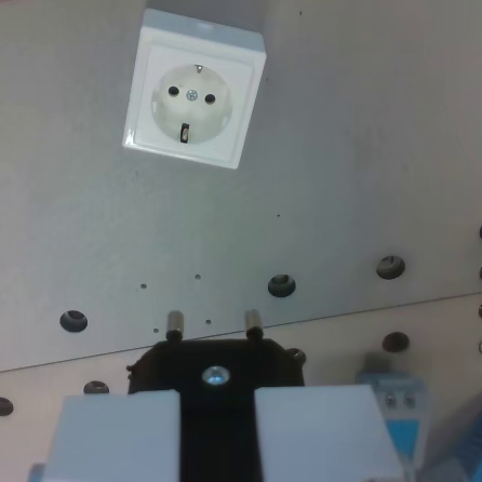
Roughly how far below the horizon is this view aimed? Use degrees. 60°
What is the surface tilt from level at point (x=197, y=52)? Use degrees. 14°
